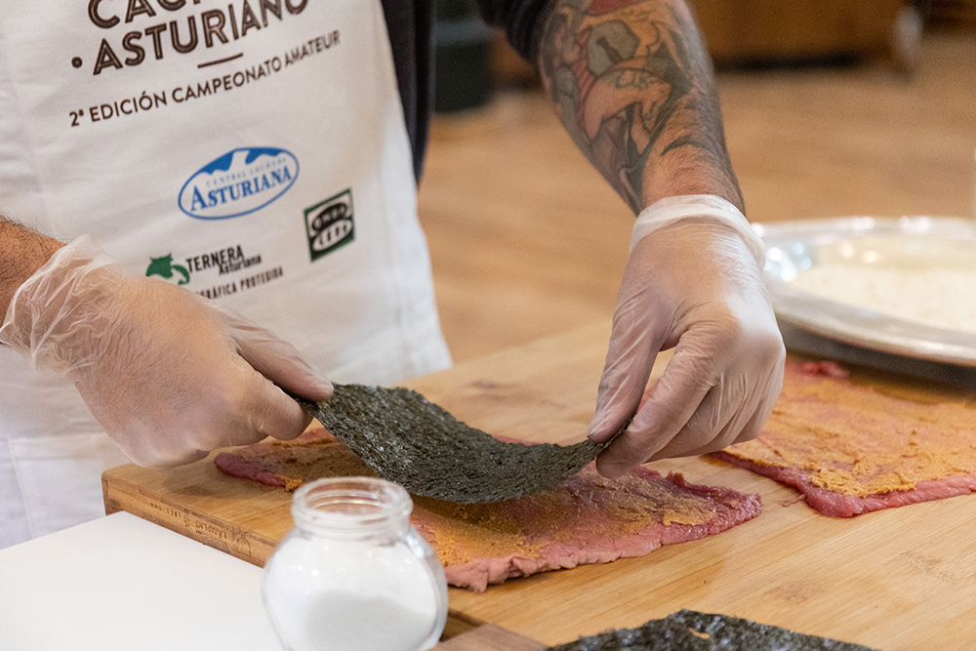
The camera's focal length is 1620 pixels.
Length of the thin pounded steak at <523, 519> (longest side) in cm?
31.6
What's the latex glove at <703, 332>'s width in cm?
10.6
